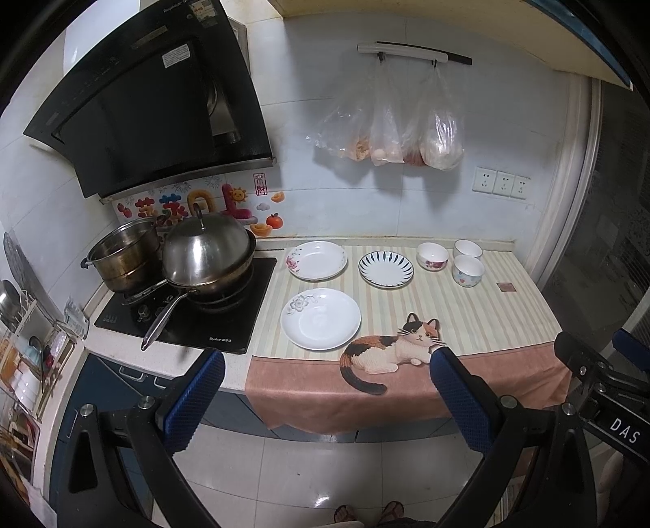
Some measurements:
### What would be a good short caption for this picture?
Kitchen counter with cookware and dishes

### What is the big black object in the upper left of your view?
A range hood

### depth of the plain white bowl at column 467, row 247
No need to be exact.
78 centimeters from the camera.

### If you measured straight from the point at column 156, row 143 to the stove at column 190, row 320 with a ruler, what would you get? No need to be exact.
Around 52 centimeters, point to point.

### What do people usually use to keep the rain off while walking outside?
An umbrella

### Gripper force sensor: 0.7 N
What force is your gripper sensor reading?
My gripper force sensor reads 0.7 N.

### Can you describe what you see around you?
I'm in a kitchen with a black cooktop holding two metal pans under a dark range hood. To the right, plates and small bowls sit on a striped cloth with a cat picture on it. Plastic bags hang from a rack on the white tiled wall, and my gripper's jaws show at the bottom.

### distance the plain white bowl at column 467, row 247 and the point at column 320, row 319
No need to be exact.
About 57 centimeters apart.

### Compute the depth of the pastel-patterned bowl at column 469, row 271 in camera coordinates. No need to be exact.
Roughly 69 centimeters from the viewpoint.

